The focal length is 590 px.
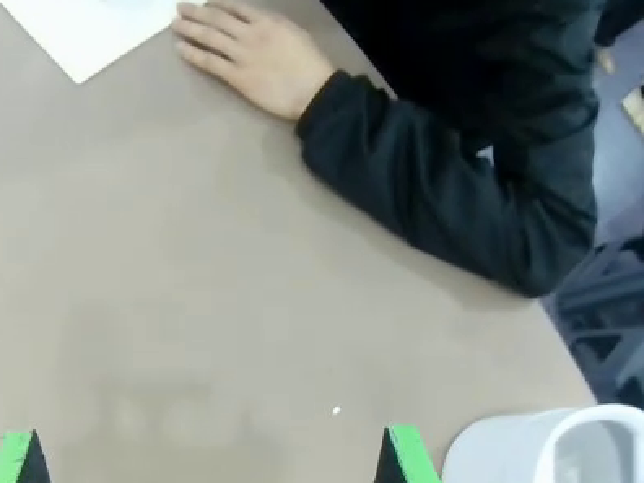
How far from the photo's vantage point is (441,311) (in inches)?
19.66

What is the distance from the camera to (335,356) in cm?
46.3

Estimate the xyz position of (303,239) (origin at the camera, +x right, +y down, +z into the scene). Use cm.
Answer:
(-1.5, -0.1, 48.5)

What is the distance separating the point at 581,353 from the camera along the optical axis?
141.6 centimetres

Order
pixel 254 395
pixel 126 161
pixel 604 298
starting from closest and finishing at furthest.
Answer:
pixel 254 395
pixel 126 161
pixel 604 298

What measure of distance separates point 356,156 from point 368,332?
0.465ft

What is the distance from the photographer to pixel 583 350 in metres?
1.41

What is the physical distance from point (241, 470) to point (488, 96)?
387 millimetres

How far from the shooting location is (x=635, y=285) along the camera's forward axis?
1.34 meters

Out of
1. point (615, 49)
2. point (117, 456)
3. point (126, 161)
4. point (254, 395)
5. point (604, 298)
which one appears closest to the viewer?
point (117, 456)

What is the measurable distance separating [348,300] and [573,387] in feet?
0.78

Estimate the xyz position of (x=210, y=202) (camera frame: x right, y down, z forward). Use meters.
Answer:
(-0.090, -0.032, 0.474)

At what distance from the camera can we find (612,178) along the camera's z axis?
1.85m

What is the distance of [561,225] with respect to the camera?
479 millimetres

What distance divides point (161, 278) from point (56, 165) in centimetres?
13.2

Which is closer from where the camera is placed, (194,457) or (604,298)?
(194,457)

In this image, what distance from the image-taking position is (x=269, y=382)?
1.452ft

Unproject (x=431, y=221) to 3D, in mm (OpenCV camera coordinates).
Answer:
(90, -17, 481)

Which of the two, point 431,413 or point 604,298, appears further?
point 604,298

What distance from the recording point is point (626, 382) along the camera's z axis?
1116mm

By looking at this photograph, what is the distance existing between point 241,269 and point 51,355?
16.3cm

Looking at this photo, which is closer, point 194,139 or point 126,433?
point 126,433

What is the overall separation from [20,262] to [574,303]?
1462 mm
